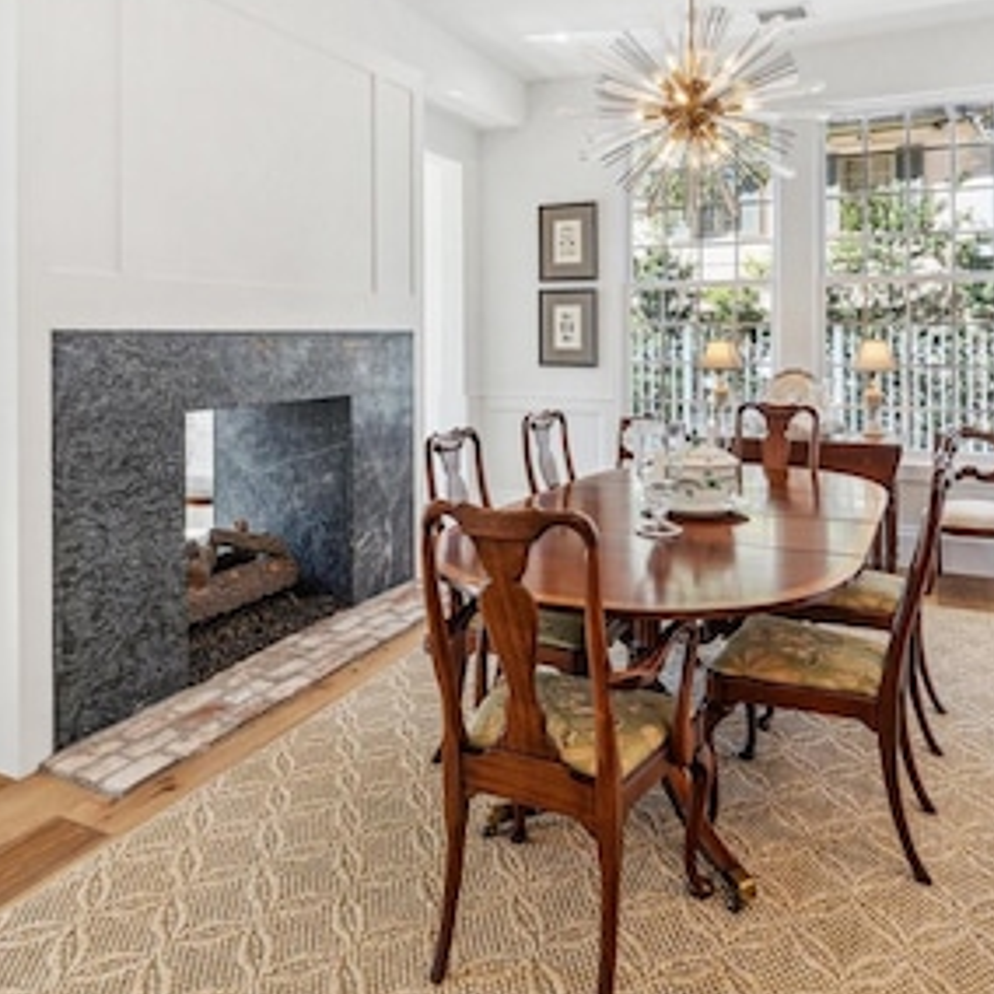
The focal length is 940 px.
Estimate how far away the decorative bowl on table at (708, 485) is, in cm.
301.4
